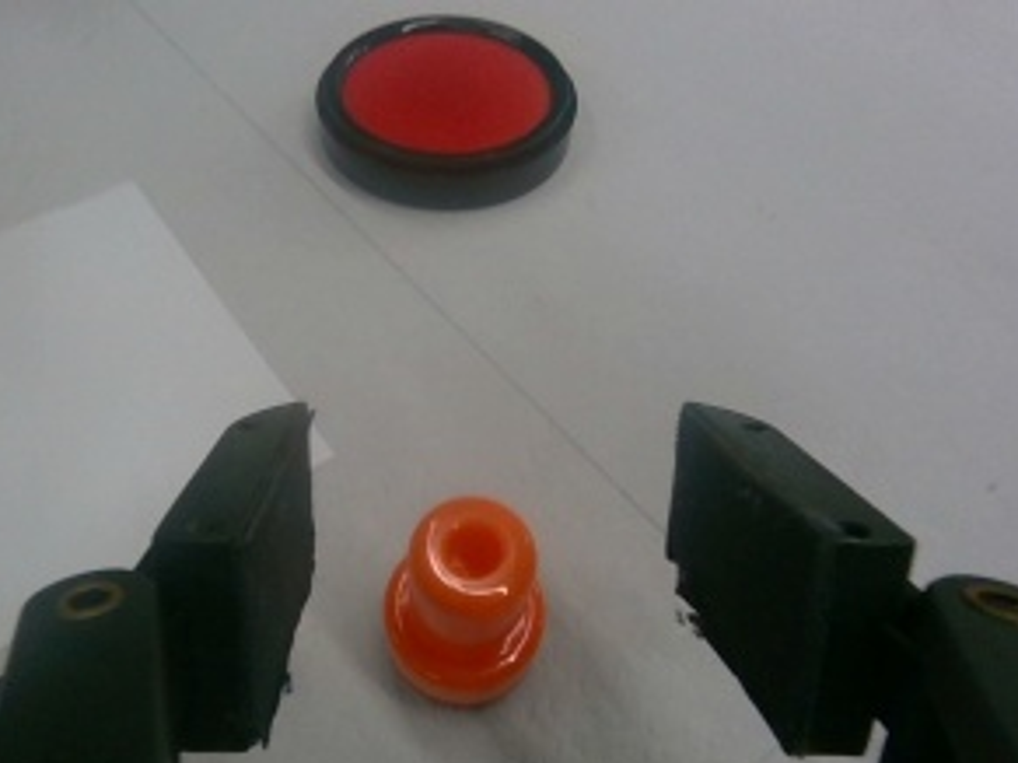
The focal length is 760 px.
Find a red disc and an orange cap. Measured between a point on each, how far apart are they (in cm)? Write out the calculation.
Red disc: at (446, 89), depth ≈ 20.3 cm
Orange cap: at (467, 603), depth ≈ 10.1 cm
Offset across the image ≈ 11.3 cm
Depth offset = 20.3 - 10.1 = 10.2 cm
Distance = √(offset across the image² + depth offset²) = √(11.3² + 10.2²) = 15.2 cm
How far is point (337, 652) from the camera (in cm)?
13.3
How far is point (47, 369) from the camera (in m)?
0.166
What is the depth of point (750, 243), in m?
0.188
